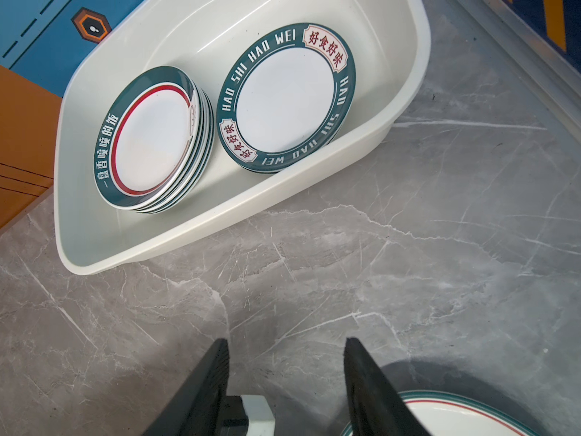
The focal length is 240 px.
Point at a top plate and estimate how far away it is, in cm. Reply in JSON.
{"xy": [287, 91], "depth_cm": 31.7}
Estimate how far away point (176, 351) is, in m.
0.319
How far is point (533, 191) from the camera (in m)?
0.211
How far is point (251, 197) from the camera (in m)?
0.212
